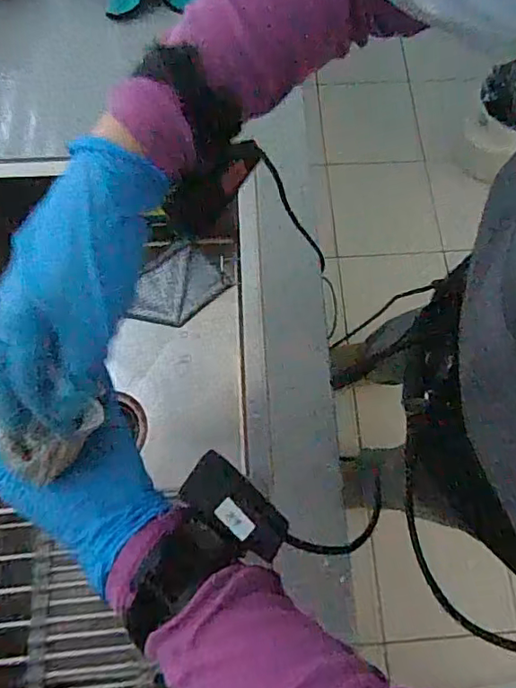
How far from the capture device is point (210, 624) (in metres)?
0.311

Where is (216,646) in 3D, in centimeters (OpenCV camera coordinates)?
(-2.1, 15.2, 30.4)

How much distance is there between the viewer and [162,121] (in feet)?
0.856

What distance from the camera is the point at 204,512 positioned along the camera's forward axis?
351 mm

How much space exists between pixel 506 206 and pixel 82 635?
1.974 feet

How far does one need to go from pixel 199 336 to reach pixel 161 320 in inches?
2.46

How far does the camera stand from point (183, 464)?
0.820 m

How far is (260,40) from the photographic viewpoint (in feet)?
0.914

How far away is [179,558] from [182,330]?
0.508 metres

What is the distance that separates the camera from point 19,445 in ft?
1.070

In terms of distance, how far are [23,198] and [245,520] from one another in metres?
0.524

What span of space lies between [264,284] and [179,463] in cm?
33.1

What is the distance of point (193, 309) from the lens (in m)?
0.818

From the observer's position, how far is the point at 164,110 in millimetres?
257

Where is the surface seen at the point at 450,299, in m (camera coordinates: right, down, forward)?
(0.153, -0.038, 0.412)

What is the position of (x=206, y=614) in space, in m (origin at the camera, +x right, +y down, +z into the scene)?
(-0.027, 0.141, 0.314)

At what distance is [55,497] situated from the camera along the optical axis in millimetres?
350
